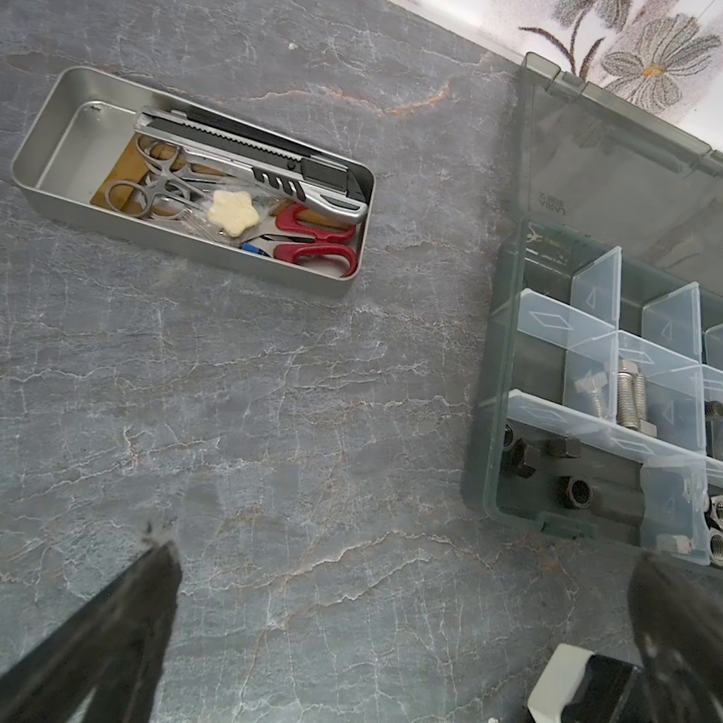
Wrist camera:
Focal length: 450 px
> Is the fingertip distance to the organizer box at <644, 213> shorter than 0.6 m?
yep
